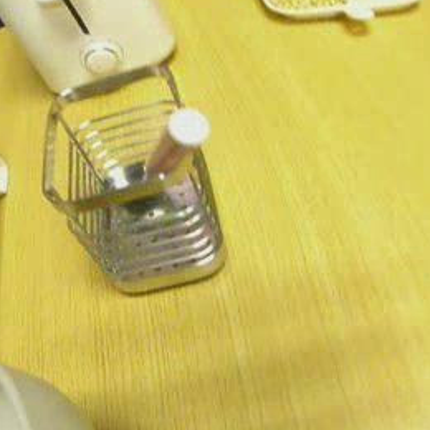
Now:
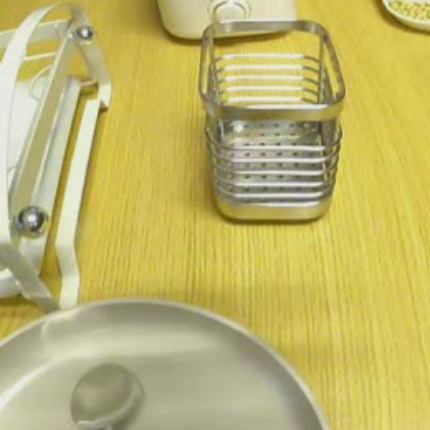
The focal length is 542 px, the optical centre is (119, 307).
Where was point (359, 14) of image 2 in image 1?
[241, 19]
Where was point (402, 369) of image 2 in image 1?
[326, 418]
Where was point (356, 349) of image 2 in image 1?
[274, 406]
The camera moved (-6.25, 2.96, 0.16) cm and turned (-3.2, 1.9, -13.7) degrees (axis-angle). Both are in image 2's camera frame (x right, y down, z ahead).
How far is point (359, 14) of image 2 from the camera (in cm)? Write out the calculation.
In image 1: (241, 19)
Lens distortion: too large to triangulate
Depth: about 39.3 cm
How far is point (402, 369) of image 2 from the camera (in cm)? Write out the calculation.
In image 1: (326, 418)
Lens distortion: too large to triangulate
Depth: about 22.7 cm
